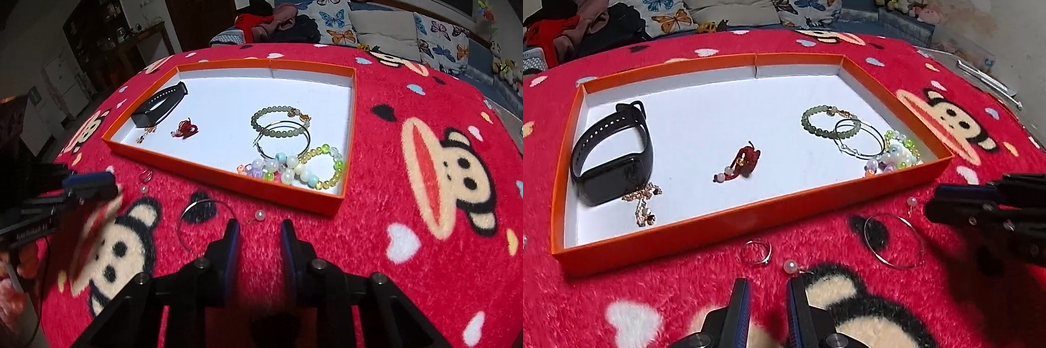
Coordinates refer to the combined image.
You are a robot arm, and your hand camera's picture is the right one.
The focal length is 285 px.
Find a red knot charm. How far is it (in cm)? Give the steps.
Pixel: (744, 164)
Edges: (727, 181), (756, 149)
Apparent size = sqrt((756 - 727)^2 + (181 - 149)^2) = 43 px
Actual size ≈ 3.0 cm
Depth = focal length * actual size / apparent size = 285 * 3.0 / 43 = 19.9 cm
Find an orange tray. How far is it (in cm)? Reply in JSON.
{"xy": [750, 224], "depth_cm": 16.1}
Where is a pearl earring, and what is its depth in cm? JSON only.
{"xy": [791, 265], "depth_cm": 16.2}
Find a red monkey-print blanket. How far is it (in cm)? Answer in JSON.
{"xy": [537, 306], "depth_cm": 12.1}
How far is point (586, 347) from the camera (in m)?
0.115
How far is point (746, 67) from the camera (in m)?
0.274
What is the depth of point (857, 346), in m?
0.075
